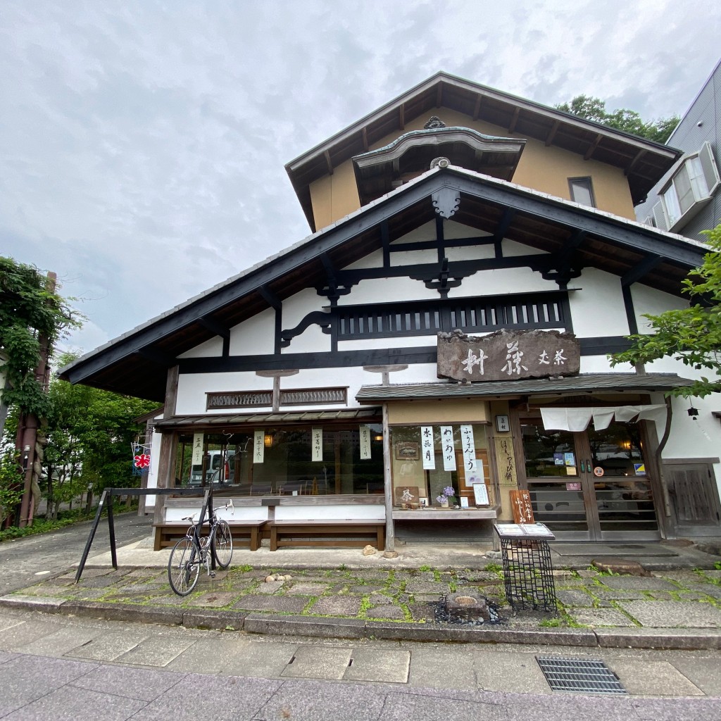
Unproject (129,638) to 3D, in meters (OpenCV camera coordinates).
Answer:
(-2.66, 3.21, 4.56)

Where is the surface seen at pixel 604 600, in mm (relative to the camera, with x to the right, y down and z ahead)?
(3119, 3074, 5055)

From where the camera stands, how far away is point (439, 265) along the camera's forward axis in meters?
9.23

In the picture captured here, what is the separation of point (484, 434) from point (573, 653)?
14.5ft

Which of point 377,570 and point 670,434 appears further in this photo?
point 670,434

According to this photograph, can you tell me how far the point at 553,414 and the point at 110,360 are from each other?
8985 millimetres

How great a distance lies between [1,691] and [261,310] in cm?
728

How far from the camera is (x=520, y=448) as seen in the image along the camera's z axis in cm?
833

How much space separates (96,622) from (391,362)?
6454 mm

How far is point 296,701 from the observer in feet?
10.7

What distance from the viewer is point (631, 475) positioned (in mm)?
8102

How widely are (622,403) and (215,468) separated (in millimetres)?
8998

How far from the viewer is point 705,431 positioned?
7859 millimetres

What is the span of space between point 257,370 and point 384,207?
179 inches

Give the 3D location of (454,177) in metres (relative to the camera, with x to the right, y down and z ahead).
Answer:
(1.93, -3.76, 8.12)

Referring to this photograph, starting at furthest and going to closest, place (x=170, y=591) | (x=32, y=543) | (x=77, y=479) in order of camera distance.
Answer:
(x=77, y=479) > (x=32, y=543) > (x=170, y=591)

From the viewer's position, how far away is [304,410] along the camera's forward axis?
28.5ft

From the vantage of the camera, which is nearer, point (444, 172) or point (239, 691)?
point (239, 691)

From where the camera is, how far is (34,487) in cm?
1120

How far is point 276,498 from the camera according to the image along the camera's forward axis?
8.34m

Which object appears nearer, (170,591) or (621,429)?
(170,591)

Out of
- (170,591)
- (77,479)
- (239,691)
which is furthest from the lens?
(77,479)

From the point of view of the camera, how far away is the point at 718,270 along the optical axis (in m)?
5.34
